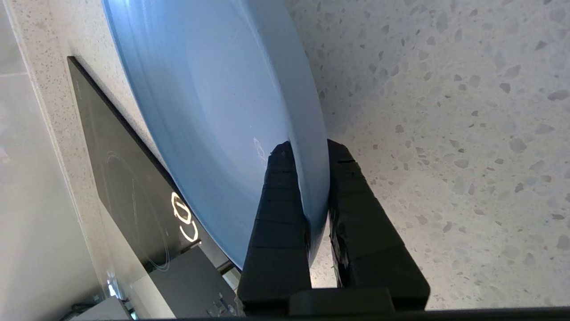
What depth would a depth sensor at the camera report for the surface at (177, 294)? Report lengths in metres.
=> ~0.448 m
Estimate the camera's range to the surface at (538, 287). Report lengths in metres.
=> ~0.097 m
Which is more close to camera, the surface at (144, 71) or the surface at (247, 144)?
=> the surface at (247, 144)
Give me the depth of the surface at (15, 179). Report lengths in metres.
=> ~0.552 m
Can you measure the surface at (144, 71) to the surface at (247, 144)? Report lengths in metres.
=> ~0.102 m
